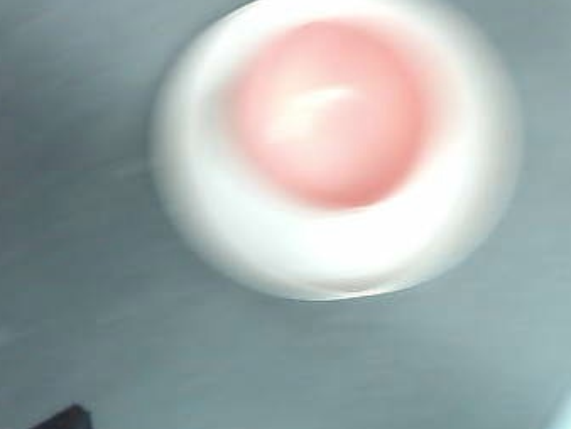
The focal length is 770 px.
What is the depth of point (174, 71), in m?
0.48
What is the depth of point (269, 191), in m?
0.46
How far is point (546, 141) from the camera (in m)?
0.51
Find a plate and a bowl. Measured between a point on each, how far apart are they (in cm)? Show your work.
Plate: pixel (451, 195), depth ~ 47.5 cm
Bowl: pixel (330, 112), depth ~ 48.2 cm
Offset across the image ~ 9.2 cm
Depth offset = 48.2 - 47.5 = 0.7 cm
Distance = sqrt(offset across the image**2 + depth offset**2) = sqrt(9.2**2 + 0.7**2) = 9.2 cm
